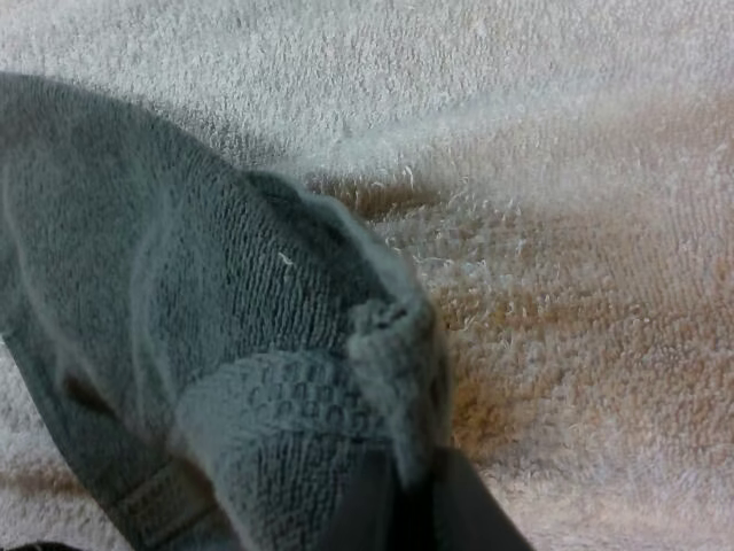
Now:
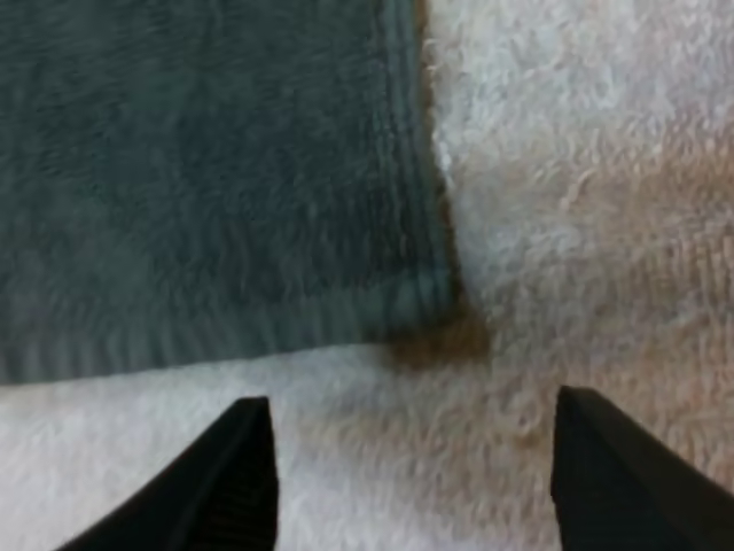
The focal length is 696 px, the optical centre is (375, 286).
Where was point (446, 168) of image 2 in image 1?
[497, 491]
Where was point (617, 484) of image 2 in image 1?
on the gripper
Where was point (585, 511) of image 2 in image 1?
on the gripper
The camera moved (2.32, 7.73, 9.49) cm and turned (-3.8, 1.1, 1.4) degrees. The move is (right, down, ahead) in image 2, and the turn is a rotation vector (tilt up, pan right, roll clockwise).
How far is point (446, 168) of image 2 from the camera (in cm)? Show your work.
In image 1: (497, 491)
Lens distortion: small
With the camera's turn undone = (497, 491) rotated by (3.8, -1.1, -1.4) degrees = (486, 438)
Parallax in y = 438 - 168 = 270 px
Pixels from centre = 438 - 286 = 152 px
Depth = (focal length * move down - pixels from centre * move ahead) / parallax = (696 * 7.73 - 152 * 9.49) / 270 = (5380.08 - 1442.48) / 270 = 3937.6 / 270 = 14.6 cm
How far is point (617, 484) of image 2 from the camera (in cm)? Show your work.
In image 1: it moves with the camera, so can't triangulate
Depth by eye: about 9.6 cm
